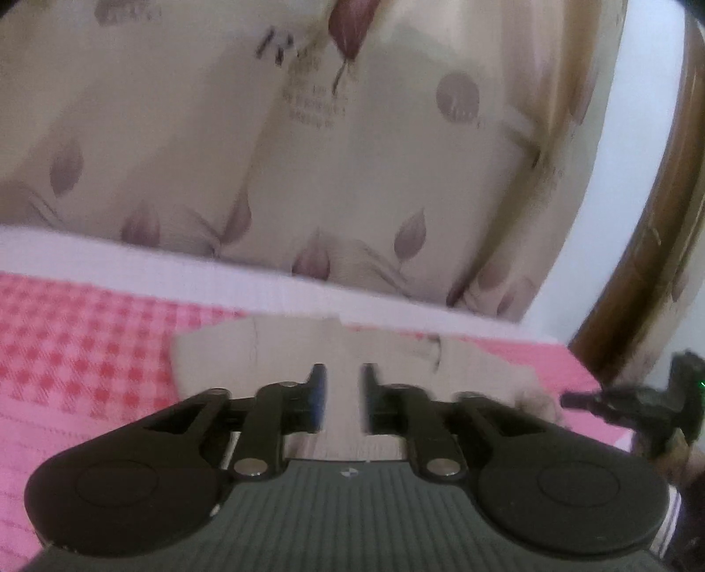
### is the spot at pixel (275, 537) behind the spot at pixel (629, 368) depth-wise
no

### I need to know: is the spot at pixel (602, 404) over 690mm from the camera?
no

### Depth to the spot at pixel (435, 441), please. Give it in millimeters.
69mm

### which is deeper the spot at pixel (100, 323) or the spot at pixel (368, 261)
the spot at pixel (368, 261)

